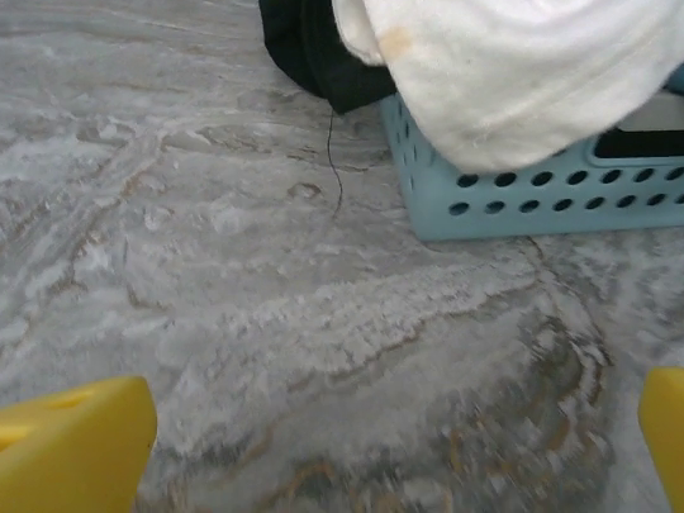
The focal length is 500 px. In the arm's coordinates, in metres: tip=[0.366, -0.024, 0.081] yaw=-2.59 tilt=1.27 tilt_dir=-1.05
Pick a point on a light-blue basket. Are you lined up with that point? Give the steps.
Light-blue basket: at (576, 190)
Going straight down, the gripper lands at: (376, 508)
Gap right in the image ~ 0.076 m
Gap up in the image ~ 0.103 m
Image right, in the arm's axes = (cos(yaw), sin(yaw)) = (cos(-2.59), sin(-2.59)) = (-0.852, -0.524)
Image up, in the arm's axes = (-sin(yaw), cos(yaw)) = (0.524, -0.852)
Move = gap right * image right + gap up * image up = 0.076 * (-0.852, -0.524) + 0.103 * (0.524, -0.852) = (-0.011, -0.128) m
New position = tip + move = (0.366, -0.024) + (-0.011, -0.128) = (0.355, -0.152) m
Distance to move = sqrt((-0.011)**2 + (-0.128)**2) = 0.128 m
Lined up (within 0.02 m)? 0.128 >= 0.02, so no
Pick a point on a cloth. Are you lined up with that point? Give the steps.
Cloth: at (523, 24)
Going straight down, the gripper lands at: (376, 508)
Gap right in the image ~ 0.032 m
Gap up in the image ~ 0.085 m
Image right, in the arm's axes = (cos(yaw), sin(yaw)) = (cos(-2.59), sin(-2.59)) = (-0.852, -0.524)
Image up, in the arm's axes = (-sin(yaw), cos(yaw)) = (0.524, -0.852)
Move = gap right * image right + gap up * image up = 0.032 * (-0.852, -0.524) + 0.085 * (0.524, -0.852) = (0.017, -0.089) m
New position = tip + move = (0.366, -0.024) + (0.017, -0.089) = (0.383, -0.113) m
Distance to move = sqrt(0.017**2 + (-0.089)**2) = 0.091 m
Lined up (within 0.02 m)? 0.091 >= 0.02, so no
